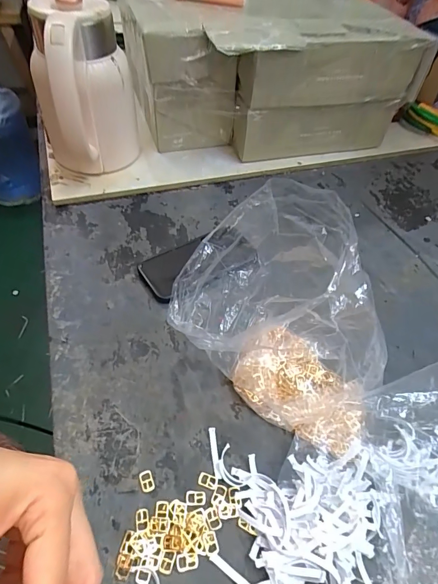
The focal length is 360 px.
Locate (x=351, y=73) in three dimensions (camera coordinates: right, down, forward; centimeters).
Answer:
(21.5, -35.5, 58.5)

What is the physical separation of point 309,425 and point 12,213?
5.797 ft

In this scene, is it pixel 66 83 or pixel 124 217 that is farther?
pixel 124 217

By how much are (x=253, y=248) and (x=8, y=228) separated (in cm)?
174.1

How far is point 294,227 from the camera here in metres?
0.301

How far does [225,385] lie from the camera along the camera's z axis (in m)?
0.416

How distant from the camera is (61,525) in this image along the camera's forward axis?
0.157 m

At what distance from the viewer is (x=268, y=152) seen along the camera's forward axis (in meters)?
0.667

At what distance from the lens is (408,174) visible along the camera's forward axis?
70.0 centimetres

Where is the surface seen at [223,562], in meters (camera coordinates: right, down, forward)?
(0.004, 0.234, 0.311)

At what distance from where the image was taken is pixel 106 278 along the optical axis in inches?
19.67

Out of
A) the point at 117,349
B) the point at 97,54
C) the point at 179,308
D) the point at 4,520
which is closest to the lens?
the point at 4,520

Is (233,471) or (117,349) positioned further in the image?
(117,349)

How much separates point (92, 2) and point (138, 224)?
318mm

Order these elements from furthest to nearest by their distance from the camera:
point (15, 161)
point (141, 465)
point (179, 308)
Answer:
point (15, 161), point (141, 465), point (179, 308)

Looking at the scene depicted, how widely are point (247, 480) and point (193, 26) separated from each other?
638 mm

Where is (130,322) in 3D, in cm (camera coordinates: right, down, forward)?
(-11.3, 3.8, 45.9)

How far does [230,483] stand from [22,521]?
0.771 feet

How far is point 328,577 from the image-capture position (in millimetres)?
299

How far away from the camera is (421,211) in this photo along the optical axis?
62.6 cm

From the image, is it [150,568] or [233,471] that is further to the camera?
[233,471]

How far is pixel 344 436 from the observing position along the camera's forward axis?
376mm

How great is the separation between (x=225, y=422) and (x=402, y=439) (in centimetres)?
18.7
